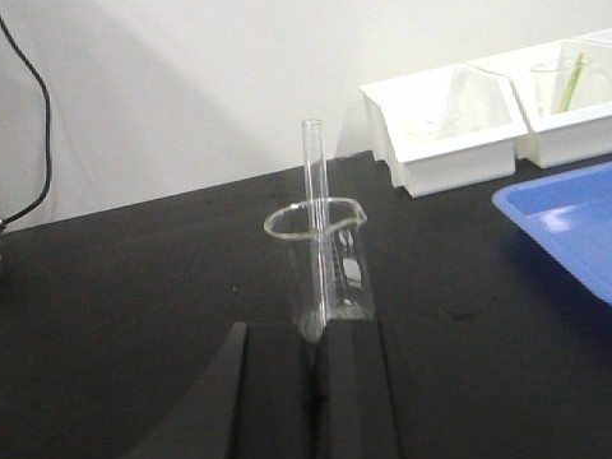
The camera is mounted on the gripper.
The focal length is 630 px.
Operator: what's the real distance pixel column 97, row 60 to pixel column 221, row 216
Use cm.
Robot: roughly 31.5 centimetres
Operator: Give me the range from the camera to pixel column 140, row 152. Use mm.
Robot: roughly 991 millimetres
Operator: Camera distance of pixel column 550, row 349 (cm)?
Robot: roughly 44.0 centimetres
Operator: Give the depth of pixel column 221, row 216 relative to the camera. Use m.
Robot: roughly 0.863 metres
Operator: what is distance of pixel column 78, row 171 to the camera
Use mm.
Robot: roughly 995 millimetres
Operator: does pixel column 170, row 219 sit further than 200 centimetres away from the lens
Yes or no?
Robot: no
